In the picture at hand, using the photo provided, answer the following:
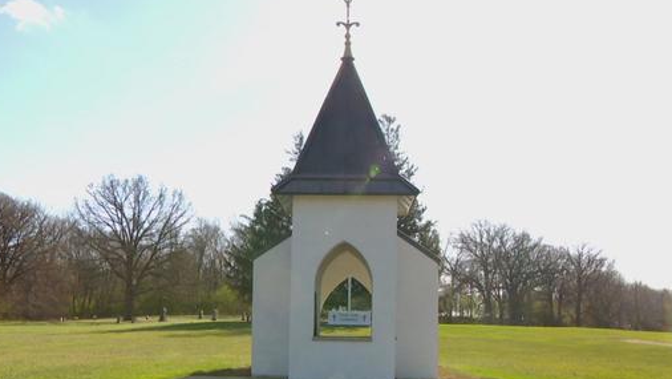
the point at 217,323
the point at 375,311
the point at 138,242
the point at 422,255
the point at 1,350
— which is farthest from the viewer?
the point at 138,242

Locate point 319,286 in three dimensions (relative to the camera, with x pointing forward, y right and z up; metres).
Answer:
(15.20, -0.37, -2.14)

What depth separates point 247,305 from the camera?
53318 mm

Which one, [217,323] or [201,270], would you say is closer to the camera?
[217,323]

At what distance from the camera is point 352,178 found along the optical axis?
13705 millimetres

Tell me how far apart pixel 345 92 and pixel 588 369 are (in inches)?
402

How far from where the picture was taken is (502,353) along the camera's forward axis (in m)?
24.6

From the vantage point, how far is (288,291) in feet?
49.9

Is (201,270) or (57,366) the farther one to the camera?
(201,270)

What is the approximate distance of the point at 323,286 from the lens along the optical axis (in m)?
18.8

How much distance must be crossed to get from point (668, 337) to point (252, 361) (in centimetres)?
3958

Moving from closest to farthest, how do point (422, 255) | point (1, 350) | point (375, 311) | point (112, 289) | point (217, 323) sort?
point (375, 311) → point (422, 255) → point (1, 350) → point (217, 323) → point (112, 289)

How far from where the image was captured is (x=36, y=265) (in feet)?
214

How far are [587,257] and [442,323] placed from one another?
28884 millimetres

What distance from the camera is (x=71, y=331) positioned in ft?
126

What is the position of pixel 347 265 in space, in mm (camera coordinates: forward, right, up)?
(18576, 307, -2045)

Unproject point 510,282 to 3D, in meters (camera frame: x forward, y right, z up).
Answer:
(74.69, 19.03, -10.13)

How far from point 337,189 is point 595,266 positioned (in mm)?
70978

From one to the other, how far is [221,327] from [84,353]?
2122 centimetres

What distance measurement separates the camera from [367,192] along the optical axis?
13.4 m

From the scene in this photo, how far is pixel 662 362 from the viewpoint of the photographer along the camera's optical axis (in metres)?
22.4

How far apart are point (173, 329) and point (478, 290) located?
42.8 m

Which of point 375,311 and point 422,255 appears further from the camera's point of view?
point 422,255
